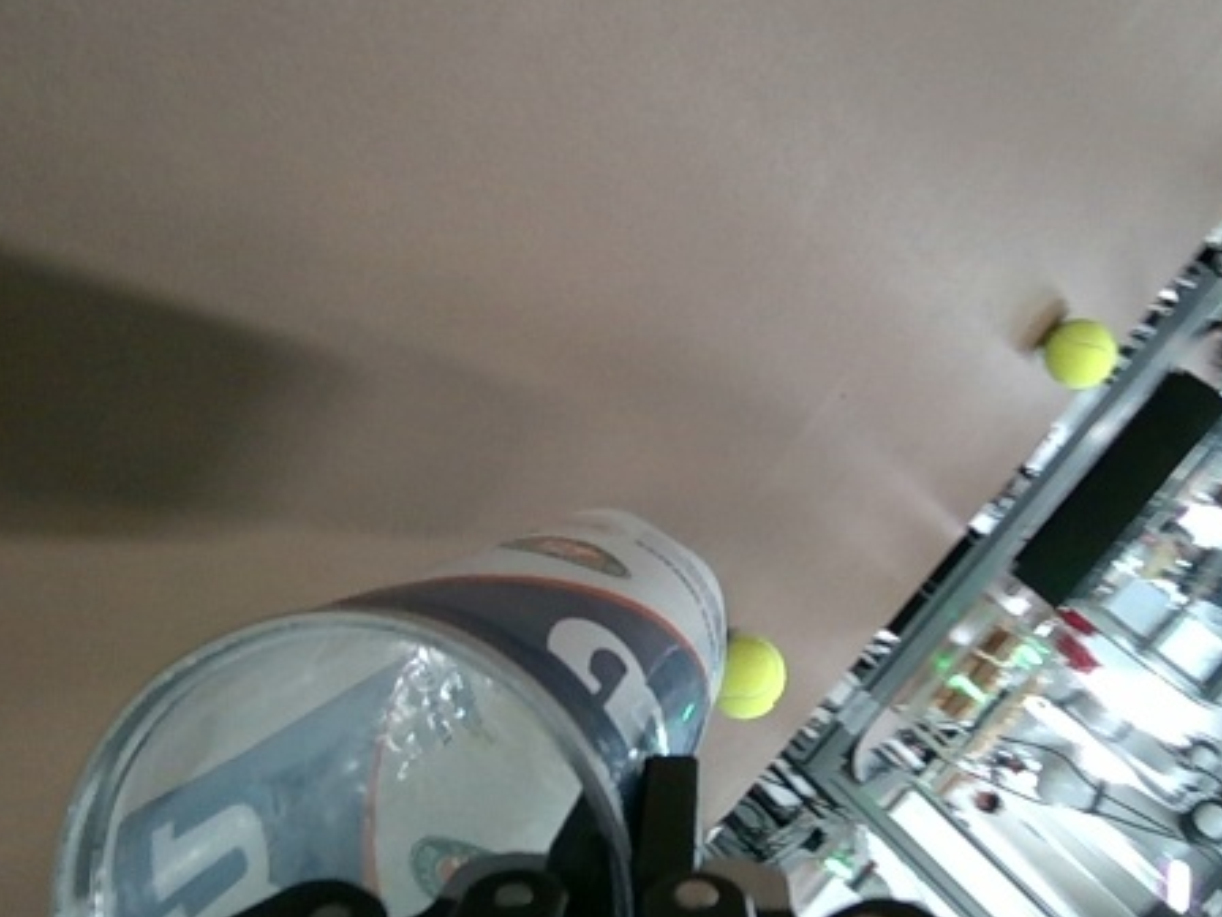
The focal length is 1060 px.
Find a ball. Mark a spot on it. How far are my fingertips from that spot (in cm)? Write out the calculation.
Where the fingertips would meet: pixel (638, 856), depth ~ 16.4 cm
Ball: pixel (755, 678), depth ~ 86.1 cm
Forward = object depth - fingertip depth = 86.1 - 16.4 = 69.7 cm
Right of the fingertips ~ 5.1 cm
Down from the fingertips ~ 11.8 cm
Distance = sqrt(forward**2 + right**2 + down**2) = sqrt(69.7**2 + 5.1**2 + 11.8**2) = 70.9 cm
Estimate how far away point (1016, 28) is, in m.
0.533
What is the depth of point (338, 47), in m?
0.260
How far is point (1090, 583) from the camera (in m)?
2.058
